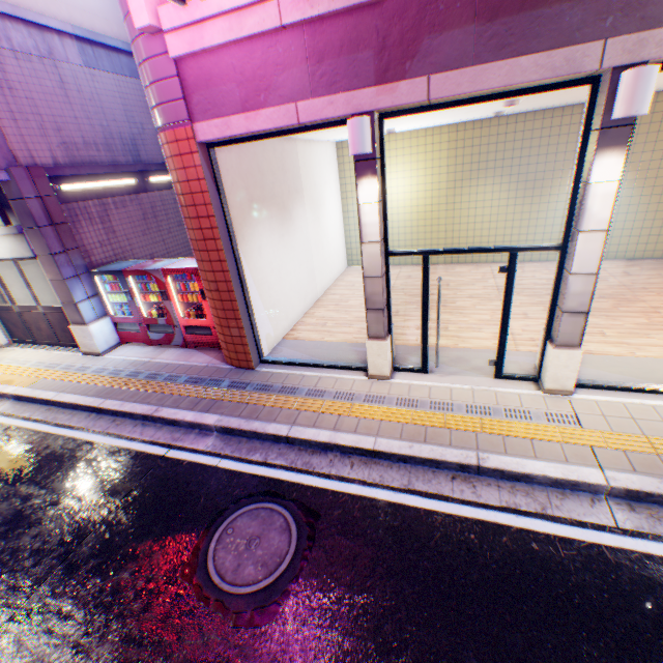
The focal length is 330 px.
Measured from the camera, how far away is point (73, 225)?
313 inches

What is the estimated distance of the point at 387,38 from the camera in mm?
3959

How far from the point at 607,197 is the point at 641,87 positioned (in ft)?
3.74

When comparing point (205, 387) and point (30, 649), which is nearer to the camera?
point (30, 649)

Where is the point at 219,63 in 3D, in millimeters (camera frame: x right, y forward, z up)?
(-1573, 4641, 3749)

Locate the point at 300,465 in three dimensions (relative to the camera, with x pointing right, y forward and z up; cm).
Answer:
(-45, 488, -197)

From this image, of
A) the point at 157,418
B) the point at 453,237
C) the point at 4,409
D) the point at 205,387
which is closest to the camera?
the point at 157,418

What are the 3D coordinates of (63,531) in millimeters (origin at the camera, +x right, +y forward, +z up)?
(-3525, 4363, -2638)

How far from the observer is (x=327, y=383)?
630 centimetres

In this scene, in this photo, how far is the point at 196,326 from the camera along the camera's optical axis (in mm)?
8000

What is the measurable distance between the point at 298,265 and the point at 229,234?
308cm

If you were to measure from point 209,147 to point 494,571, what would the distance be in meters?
6.89

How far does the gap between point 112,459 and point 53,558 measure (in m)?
1.58

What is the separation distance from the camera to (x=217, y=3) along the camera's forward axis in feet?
13.6

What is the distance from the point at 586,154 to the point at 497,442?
3.84 metres

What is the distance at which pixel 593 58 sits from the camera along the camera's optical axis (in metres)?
3.51

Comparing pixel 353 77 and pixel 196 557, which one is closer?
pixel 196 557

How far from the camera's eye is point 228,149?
5984mm

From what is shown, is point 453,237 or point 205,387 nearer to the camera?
point 205,387

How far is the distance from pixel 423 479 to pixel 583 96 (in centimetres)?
880

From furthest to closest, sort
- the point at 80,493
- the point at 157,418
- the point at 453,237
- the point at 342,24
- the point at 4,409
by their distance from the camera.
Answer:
the point at 453,237
the point at 4,409
the point at 157,418
the point at 80,493
the point at 342,24

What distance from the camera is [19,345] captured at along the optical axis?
9.82 meters

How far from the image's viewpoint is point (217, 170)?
563 cm
